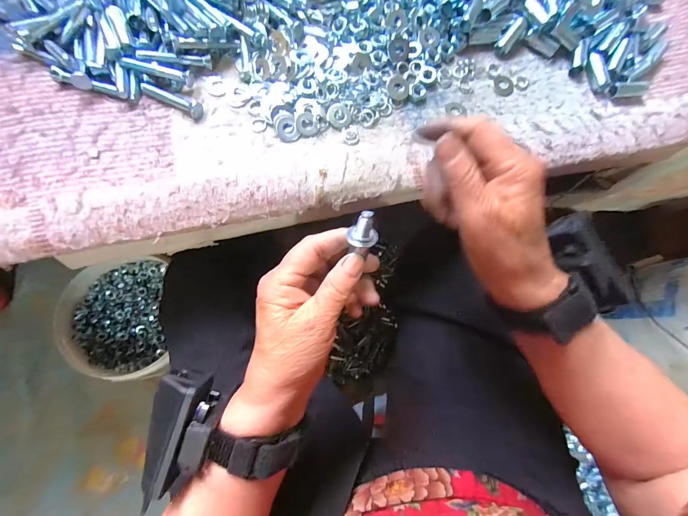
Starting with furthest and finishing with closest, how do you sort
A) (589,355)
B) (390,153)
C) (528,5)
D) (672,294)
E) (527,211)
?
(672,294)
(528,5)
(390,153)
(589,355)
(527,211)

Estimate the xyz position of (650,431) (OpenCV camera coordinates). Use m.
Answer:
(0.204, 0.116, 0.208)

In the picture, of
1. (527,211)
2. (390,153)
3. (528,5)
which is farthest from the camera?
(528,5)

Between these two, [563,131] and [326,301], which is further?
[563,131]

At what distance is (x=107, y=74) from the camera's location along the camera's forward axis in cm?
26.3

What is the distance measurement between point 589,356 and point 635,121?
0.260m

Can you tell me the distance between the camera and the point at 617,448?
0.739 feet

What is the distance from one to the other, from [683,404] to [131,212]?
16.55 inches

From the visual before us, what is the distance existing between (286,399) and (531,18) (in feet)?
1.363

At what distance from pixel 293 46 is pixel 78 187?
215 millimetres

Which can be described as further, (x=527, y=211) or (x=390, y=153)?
(x=390, y=153)

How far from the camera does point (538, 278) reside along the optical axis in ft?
0.653

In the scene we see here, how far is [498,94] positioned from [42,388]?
97.0cm

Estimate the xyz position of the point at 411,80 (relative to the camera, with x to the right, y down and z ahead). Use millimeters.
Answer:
(65, -172, 302)

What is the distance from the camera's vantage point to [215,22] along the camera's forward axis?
269 millimetres

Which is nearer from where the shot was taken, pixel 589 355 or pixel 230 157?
pixel 589 355

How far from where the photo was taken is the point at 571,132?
11.93 inches

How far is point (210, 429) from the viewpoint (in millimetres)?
192

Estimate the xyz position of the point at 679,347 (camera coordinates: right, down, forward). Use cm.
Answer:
(55.7, 15.0, 52.0)

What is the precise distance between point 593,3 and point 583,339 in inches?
13.80

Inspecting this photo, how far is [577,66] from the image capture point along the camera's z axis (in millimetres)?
316

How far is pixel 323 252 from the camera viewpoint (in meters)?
0.217

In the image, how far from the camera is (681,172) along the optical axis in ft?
1.541
